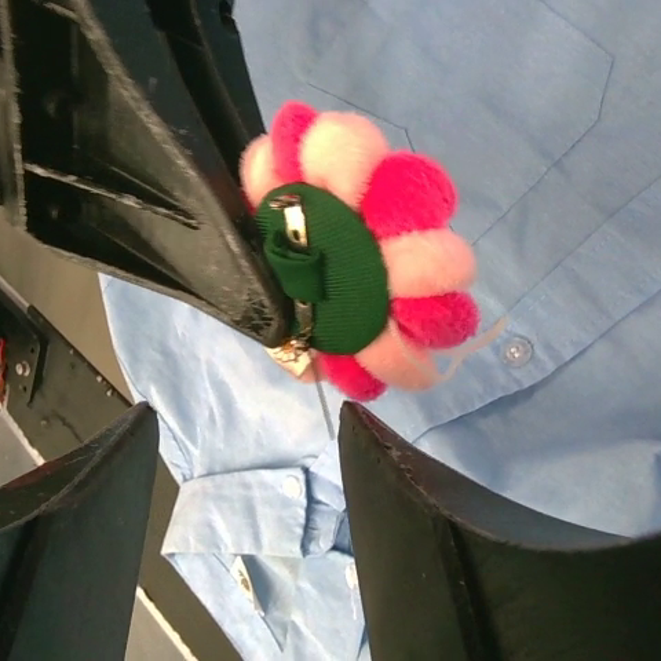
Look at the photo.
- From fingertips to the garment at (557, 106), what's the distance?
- 16.4 centimetres
